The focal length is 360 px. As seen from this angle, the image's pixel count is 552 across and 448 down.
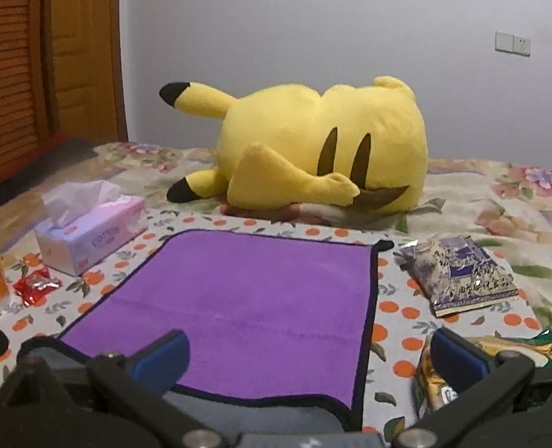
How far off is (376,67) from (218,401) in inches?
61.53

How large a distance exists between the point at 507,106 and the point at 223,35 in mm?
1376

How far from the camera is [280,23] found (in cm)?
153.1

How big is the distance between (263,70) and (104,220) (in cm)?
139.4

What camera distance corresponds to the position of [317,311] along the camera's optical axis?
36.0 cm

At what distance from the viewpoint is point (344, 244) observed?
49.0 centimetres

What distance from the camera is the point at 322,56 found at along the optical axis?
1.54 meters

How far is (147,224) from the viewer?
0.58 metres

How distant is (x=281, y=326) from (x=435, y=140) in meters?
1.46

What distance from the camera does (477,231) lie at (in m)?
0.56

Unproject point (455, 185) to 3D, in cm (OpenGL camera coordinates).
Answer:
(39.1, 8.9, -73.8)

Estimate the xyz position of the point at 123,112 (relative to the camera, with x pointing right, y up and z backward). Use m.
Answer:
(-0.882, 0.641, -1.911)

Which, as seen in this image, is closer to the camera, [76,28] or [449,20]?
[449,20]

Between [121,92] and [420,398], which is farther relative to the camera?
[121,92]

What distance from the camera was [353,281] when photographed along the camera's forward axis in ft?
1.33

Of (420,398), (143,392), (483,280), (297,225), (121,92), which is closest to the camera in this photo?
(143,392)

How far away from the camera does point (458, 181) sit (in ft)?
2.48
